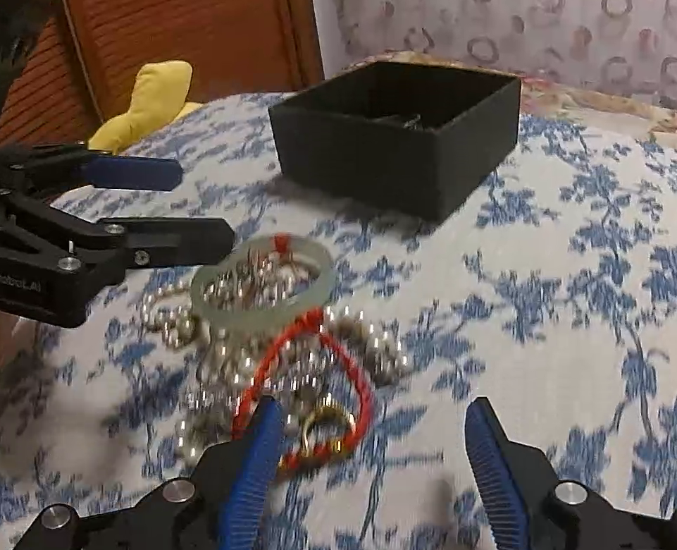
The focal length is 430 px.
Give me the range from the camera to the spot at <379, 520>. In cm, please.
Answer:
12.5 centimetres
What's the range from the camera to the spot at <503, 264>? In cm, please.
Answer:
20.8 centimetres
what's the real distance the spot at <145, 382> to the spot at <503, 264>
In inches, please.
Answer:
7.3 inches
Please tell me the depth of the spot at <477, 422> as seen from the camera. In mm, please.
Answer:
105 millimetres
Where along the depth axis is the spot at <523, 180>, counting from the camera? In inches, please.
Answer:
10.4 inches
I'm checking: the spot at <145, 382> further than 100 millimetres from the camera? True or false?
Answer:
true
